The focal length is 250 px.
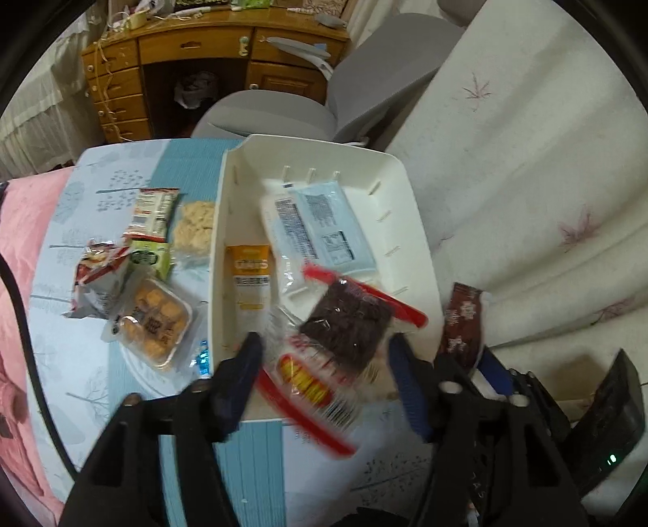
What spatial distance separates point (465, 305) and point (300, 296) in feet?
0.644

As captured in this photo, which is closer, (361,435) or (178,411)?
(178,411)

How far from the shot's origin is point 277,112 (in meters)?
0.683

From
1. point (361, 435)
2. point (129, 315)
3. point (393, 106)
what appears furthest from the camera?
point (393, 106)

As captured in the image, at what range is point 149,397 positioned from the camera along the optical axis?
21.5 centimetres

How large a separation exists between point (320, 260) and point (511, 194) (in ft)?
0.822

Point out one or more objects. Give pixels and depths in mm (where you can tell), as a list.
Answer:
- wooden desk (195, 53)
- cookie tray (156, 324): 212 mm
- white bin (409, 211): 311 mm
- cracker pack (195, 223): 270 mm
- pale blue packet (324, 219): 324 mm
- crumpled red-and-silver bag (97, 280)

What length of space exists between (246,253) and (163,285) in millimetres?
106

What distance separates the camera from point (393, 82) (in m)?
0.355

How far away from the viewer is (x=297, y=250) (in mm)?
296

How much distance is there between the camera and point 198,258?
275 millimetres

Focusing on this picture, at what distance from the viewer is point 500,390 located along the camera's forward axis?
139mm

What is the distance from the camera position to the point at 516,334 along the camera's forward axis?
0.647 ft

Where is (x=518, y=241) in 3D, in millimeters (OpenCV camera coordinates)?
(210, -36, 205)

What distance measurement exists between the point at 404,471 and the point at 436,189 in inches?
17.98

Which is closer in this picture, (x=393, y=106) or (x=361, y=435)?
(x=361, y=435)

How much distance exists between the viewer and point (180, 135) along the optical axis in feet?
3.521

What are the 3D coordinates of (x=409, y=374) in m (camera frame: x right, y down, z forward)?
(0.033, 0.038, 0.085)
